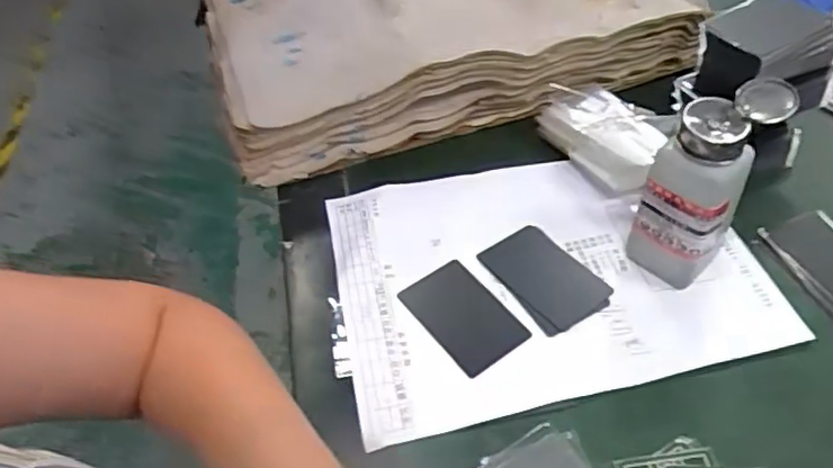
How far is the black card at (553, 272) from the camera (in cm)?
48.1
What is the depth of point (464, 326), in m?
0.454
